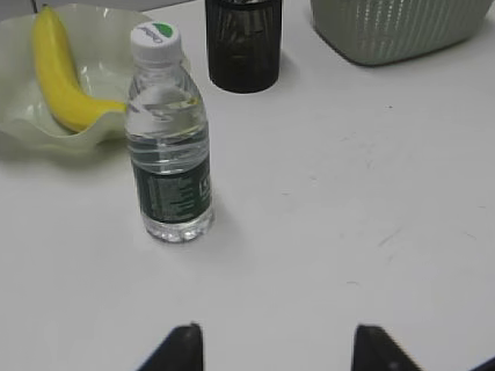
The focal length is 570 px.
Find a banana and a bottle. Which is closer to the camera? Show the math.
Banana: pixel (75, 109), depth ≈ 51.9 cm
Bottle: pixel (166, 117), depth ≈ 36.5 cm
Depths: 36.5 < 51.9
Answer: bottle
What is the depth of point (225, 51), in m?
0.57
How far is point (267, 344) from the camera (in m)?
0.39
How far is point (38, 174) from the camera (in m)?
0.51
